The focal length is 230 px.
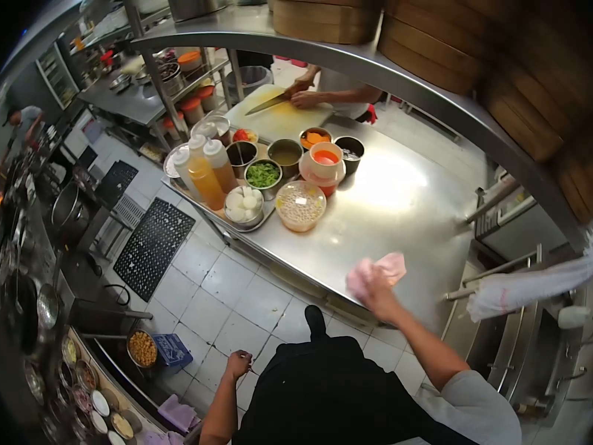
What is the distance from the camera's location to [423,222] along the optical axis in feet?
2.345

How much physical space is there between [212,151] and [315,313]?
1.140m

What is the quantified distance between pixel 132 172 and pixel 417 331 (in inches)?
89.94

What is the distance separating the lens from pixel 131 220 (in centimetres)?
152.6

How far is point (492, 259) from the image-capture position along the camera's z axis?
131.1 cm

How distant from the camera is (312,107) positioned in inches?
34.87

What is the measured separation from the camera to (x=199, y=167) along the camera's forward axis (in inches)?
22.84

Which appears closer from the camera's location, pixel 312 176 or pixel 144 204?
pixel 312 176

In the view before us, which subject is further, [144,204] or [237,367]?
[144,204]

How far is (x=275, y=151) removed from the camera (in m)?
0.747

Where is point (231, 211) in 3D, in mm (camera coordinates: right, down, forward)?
(-186, -32, 634)

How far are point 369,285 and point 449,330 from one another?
3.710 feet

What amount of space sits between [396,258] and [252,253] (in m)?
1.036

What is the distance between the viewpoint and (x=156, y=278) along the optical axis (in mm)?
1360

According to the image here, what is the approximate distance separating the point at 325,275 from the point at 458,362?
45.0cm

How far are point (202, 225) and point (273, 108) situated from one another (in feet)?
3.344

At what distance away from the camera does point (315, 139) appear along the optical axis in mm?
766

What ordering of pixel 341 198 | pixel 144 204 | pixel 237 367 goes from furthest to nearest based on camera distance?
1. pixel 144 204
2. pixel 341 198
3. pixel 237 367

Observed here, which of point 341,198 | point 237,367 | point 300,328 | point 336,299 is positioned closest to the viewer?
point 237,367

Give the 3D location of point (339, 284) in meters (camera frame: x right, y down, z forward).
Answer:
(0.128, 0.185, 0.654)

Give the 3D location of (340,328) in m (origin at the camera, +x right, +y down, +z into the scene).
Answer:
(0.266, 0.644, 1.258)

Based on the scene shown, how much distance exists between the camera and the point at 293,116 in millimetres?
872

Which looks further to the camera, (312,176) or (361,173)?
(361,173)
